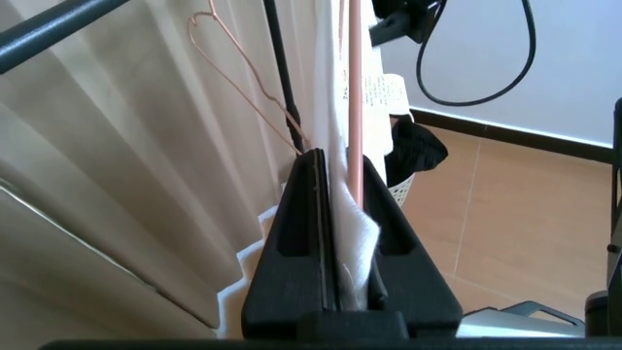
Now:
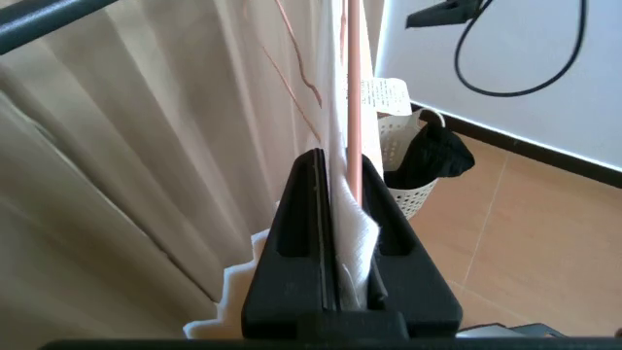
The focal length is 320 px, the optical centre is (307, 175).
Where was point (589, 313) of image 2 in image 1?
[574, 283]
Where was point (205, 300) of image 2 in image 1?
[200, 327]
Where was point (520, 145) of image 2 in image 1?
[490, 130]
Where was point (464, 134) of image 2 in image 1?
[434, 126]
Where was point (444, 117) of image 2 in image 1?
[413, 112]
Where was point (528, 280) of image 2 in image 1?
[514, 260]
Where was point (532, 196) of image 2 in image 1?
[507, 178]
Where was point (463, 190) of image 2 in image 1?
[441, 180]
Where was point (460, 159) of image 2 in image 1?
[433, 152]
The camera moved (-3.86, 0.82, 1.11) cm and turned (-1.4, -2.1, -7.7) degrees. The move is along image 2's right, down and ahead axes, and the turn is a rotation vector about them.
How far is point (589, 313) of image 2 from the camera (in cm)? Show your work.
Match in image 1: (574, 283)
Lens distortion: small
With the camera's turn undone = (574, 283) rotated by (1.4, 2.1, 7.7) degrees = (575, 314)
Disparity in x = 575 − 589 = -14 px
Pixels from centre = 575 − 307 = 268 px
Depth = (focal length × move right − pixels from centre × move ahead) / disparity = (320 × (-3.86) − 268 × 1.11) / (-14) = (-1235.2 − 297.48) / (-14) = -1532.68 / (-14) = 109.5 cm
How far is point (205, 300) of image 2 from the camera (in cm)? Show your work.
Match in image 1: (200, 327)
Lens distortion: small
With the camera's turn undone = (200, 327) rotated by (1.4, 2.1, 7.7) degrees = (196, 301)
Disparity in x = 196 − 205 = -9 px, too small to triangulate
Depth by eye ≈ 113.6 cm
